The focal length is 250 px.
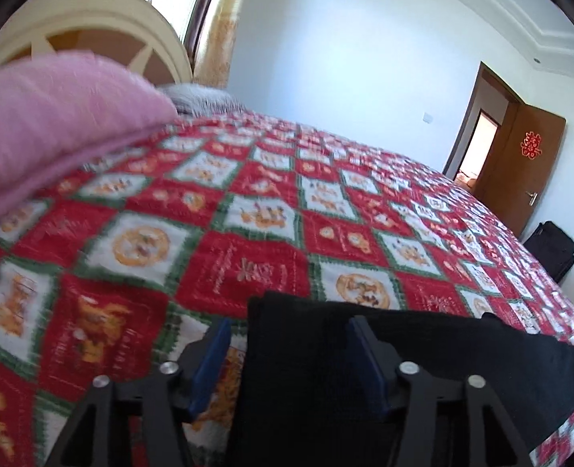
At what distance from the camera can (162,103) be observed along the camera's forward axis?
1.496ft

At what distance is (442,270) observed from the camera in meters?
0.279

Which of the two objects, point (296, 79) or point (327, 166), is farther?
point (296, 79)

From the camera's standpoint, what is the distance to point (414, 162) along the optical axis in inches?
55.29

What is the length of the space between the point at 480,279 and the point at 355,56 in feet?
7.451

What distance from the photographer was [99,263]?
14.5cm

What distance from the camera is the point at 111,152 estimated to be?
0.339 metres

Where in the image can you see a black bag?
(552, 248)

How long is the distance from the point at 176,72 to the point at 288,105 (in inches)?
47.24

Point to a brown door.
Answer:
(532, 163)

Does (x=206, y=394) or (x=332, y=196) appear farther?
(x=332, y=196)

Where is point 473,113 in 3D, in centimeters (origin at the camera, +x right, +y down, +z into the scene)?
(292.3, -199.4, 269.5)

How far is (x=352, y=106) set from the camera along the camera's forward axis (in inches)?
80.16

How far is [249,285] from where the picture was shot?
176 millimetres

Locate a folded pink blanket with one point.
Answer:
(55, 123)

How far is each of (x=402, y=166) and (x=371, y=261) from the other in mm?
981

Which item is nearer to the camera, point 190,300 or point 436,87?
point 190,300

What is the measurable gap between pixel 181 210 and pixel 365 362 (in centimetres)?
21.9

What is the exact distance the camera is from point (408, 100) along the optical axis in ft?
6.392

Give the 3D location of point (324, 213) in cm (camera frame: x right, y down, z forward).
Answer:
(5.0, -2.7, 32.0)
